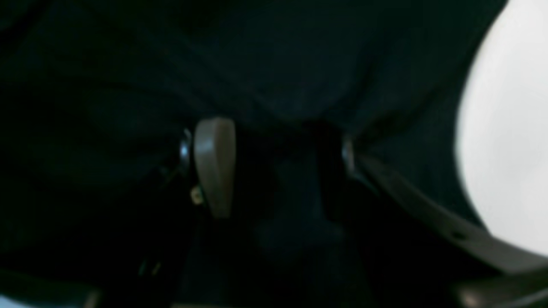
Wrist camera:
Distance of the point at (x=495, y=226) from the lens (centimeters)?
About 14.8 cm.

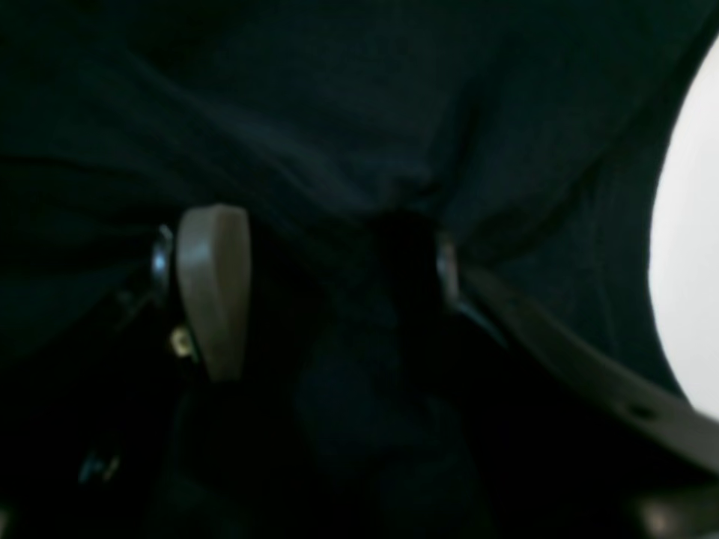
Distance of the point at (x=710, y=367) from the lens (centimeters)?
About 14.5 cm.

